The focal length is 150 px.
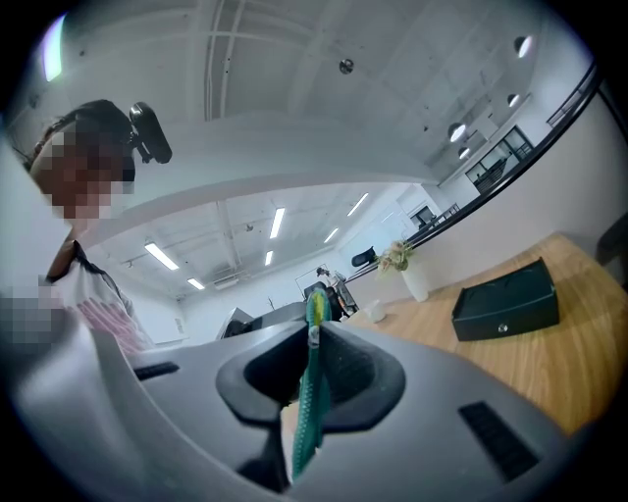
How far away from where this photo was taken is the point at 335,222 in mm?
5333

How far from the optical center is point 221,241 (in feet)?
11.577

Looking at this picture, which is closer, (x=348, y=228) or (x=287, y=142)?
(x=287, y=142)

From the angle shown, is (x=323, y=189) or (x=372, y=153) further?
(x=323, y=189)

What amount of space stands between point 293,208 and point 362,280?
10.590 ft

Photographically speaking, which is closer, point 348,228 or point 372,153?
point 372,153

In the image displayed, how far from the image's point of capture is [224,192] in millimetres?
1170

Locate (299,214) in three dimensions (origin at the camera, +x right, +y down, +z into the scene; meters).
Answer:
(-0.403, -0.984, 4.104)

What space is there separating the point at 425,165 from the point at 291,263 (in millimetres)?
6004

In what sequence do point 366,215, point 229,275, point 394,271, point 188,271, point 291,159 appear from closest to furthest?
point 394,271 → point 291,159 → point 188,271 → point 229,275 → point 366,215

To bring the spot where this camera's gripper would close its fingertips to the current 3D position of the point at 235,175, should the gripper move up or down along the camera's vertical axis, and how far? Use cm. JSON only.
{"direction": "up", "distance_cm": 71.6}

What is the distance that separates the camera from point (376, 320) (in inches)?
26.77

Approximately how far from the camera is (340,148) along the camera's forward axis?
2.010m

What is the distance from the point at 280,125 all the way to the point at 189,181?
153.9 centimetres

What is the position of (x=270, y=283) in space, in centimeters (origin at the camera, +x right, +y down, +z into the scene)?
(-158.2, 126.8, 516.4)

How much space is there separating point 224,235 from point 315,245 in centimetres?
326.3

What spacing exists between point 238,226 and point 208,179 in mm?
2594

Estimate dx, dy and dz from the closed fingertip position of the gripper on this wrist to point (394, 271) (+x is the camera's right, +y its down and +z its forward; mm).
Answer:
(388, 52, 536)

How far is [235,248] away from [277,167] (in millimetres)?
3389

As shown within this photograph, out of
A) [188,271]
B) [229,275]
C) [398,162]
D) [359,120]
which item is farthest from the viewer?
[229,275]

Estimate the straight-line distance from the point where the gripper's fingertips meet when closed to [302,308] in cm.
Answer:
4.0

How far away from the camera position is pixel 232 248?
3.931 metres

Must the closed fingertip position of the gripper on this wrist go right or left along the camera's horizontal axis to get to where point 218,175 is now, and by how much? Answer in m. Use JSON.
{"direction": "left", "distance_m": 0.834}

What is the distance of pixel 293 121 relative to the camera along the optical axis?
1912 millimetres

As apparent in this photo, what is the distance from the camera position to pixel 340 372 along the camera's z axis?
0.239 ft

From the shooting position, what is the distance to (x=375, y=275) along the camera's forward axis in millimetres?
885

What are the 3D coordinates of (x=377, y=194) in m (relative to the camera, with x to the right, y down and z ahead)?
(2.236, -1.924, 4.824)
